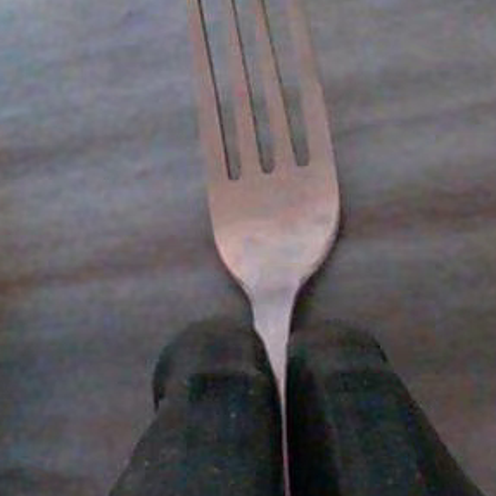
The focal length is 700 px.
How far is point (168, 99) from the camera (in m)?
0.15
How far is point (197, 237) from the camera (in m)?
0.12
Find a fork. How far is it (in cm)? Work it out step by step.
Location: (273, 215)
Edges: (209, 210), (337, 192)
Size in pixels = √((337 − 209)² + (210 − 192)²) = 129 px
Real size ≈ 2.3 cm
Depth = focal length × real size / size in pixels = 700 × 2.3 / 129 = 12.5 cm
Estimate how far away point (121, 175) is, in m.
0.14
